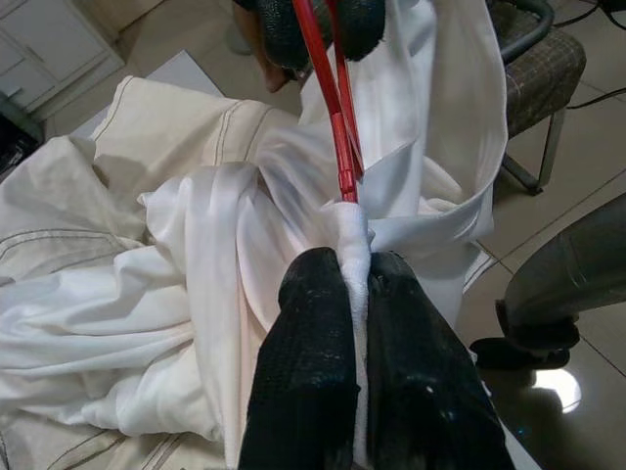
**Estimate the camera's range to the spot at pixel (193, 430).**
200 millimetres.

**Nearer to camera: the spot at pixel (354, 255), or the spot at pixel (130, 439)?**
The spot at pixel (354, 255).

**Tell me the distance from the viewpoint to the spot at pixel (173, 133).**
425 millimetres.

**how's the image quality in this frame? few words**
Slightly soft and grainy, indoor light

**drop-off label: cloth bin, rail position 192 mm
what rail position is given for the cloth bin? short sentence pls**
The cloth bin is at rail position 192 mm.

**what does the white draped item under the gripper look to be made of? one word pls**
Fabric

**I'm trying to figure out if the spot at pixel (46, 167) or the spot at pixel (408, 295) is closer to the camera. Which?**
The spot at pixel (408, 295).

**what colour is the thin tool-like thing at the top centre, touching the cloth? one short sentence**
It's red.

